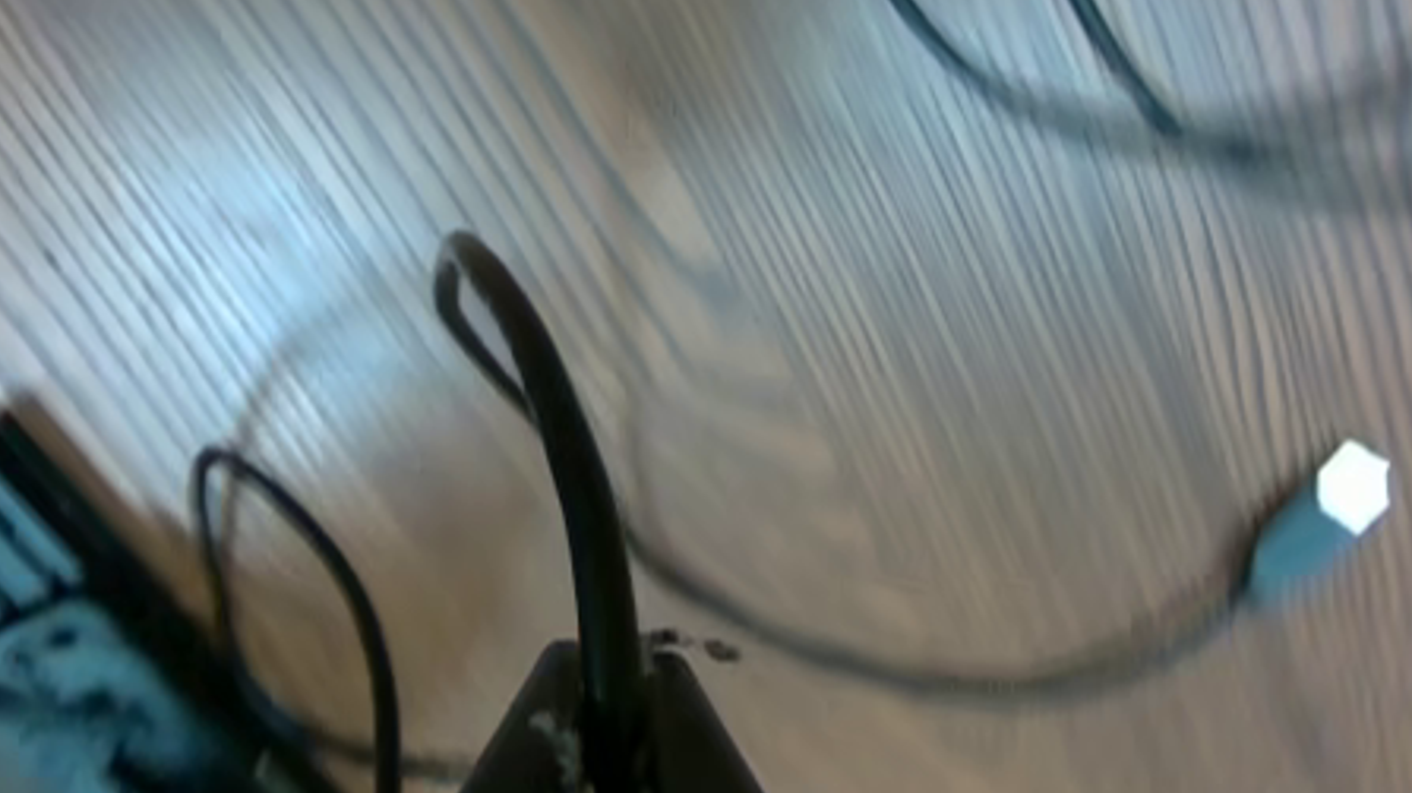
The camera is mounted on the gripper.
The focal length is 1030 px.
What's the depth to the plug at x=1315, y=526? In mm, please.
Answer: Around 274 mm.
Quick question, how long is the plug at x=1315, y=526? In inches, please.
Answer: Around 2.0 in.
